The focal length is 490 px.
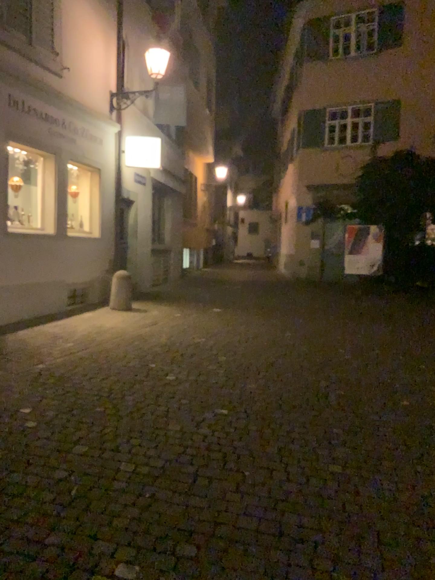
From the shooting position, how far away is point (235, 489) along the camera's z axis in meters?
2.87

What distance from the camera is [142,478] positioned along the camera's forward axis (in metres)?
2.92

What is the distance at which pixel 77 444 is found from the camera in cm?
328

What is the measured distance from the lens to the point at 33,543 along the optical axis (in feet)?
7.48

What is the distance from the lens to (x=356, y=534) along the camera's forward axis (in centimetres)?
253

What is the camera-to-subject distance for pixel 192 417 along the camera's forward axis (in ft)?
12.7

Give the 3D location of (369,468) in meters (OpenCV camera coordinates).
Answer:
(1.01, 1.23, 3.23)

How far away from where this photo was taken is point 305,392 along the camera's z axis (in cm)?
467

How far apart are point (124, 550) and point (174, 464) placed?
838 millimetres

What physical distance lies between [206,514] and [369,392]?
2.72m

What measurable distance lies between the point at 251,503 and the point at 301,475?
48 cm

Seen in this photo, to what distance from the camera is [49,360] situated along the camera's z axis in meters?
4.94

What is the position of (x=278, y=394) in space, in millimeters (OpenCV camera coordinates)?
(579, 1032, 4539)

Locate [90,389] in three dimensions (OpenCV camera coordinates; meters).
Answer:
(-1.11, 0.93, 4.27)

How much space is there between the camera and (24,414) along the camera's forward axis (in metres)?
3.67
